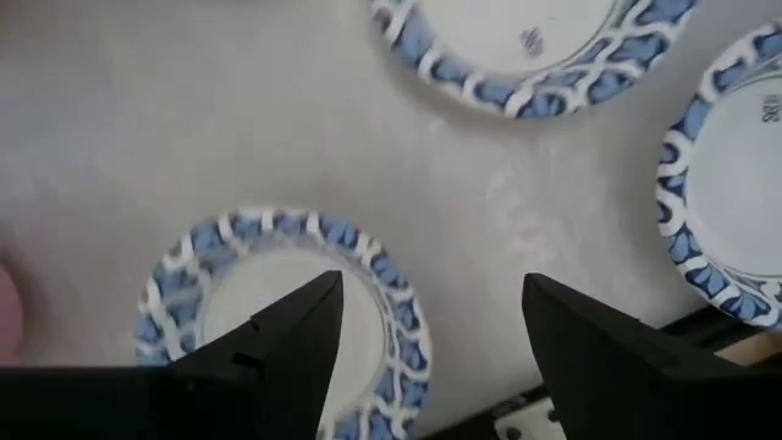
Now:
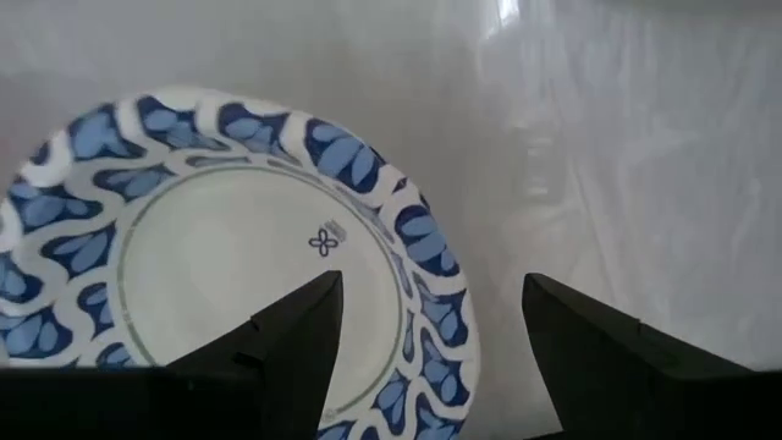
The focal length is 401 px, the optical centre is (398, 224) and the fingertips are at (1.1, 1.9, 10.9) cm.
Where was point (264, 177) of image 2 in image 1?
[291, 253]
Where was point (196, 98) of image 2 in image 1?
[260, 209]
